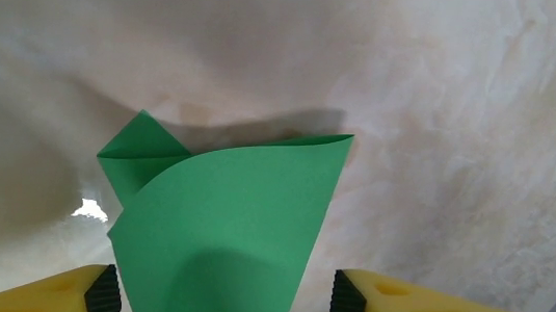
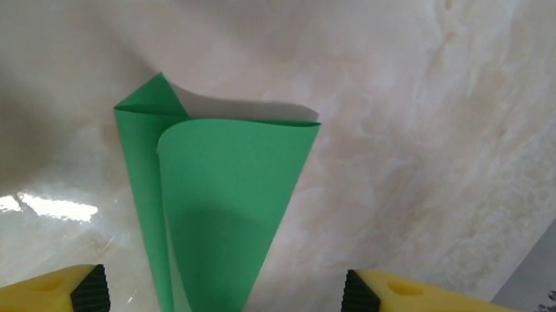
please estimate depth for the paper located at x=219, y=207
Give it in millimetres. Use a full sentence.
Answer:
The z-distance from the camera to the paper located at x=219, y=207 is 142mm.
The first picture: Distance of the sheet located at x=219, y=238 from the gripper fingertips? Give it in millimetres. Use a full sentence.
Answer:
Distance from the claw tips to the sheet located at x=219, y=238 is estimated at 34mm.
